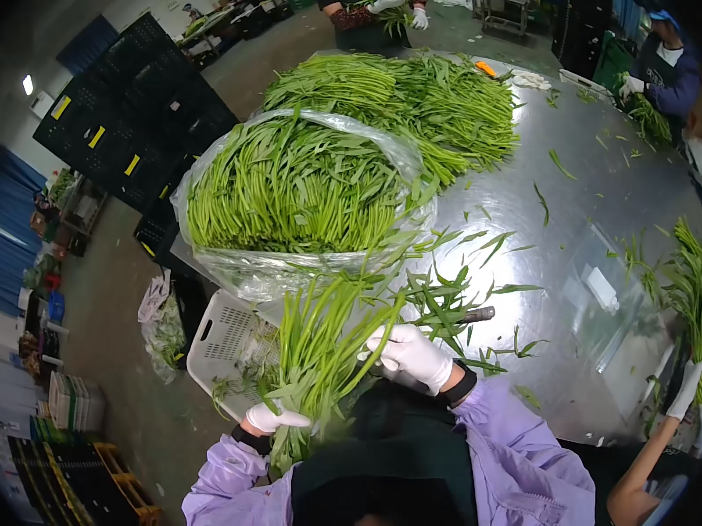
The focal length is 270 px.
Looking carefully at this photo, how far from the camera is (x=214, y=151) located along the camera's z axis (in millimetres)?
607

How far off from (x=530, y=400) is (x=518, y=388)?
42 millimetres

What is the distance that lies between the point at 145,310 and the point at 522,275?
82.48 inches

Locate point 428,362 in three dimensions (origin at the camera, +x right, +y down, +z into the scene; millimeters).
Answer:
(102, 129, 324)

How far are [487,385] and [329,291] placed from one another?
26.7 cm

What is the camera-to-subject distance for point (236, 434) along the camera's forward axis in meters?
0.336

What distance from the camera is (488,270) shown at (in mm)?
569

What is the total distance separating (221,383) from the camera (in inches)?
36.95

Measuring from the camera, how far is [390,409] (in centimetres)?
48.2

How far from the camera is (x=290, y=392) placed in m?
0.328

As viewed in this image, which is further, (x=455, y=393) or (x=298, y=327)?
(x=298, y=327)

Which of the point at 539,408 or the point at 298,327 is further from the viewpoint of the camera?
the point at 539,408

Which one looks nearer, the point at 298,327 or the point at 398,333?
the point at 398,333

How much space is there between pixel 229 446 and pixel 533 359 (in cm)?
61.8

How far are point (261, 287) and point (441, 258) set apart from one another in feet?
1.512

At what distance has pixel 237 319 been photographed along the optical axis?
1.167m

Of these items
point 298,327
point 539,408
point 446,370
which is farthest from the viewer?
point 539,408

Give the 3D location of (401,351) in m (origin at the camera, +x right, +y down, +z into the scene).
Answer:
(0.065, 0.113, 0.329)

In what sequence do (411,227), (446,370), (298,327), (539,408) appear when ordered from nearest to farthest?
(446,370), (298,327), (539,408), (411,227)

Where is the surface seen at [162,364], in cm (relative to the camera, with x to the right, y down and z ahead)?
(-120.0, 65.6, 132.6)

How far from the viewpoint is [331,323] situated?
0.346 metres

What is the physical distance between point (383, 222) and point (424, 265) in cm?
15.0

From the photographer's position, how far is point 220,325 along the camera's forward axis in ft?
3.610
